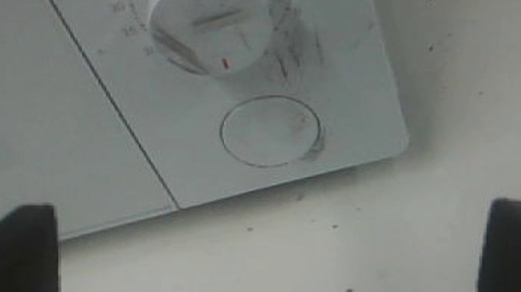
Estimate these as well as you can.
**Question:** How far the fingers are from the timer dial near (x=211, y=8)? (in mm)
**Answer:** Around 101 mm.

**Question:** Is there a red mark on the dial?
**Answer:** Yes, a small red mark.

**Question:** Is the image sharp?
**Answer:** No, it is somewhat blurry and grainy.

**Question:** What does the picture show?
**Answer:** The corner of a pale appliance with a smudged dial and a round button, resting on a light surface, with dark gripper fingers at the edges.

**Question:** How far away is the round button near (x=272, y=133) from the hand's fingertips? (in mm)
**Answer:** Around 145 mm.

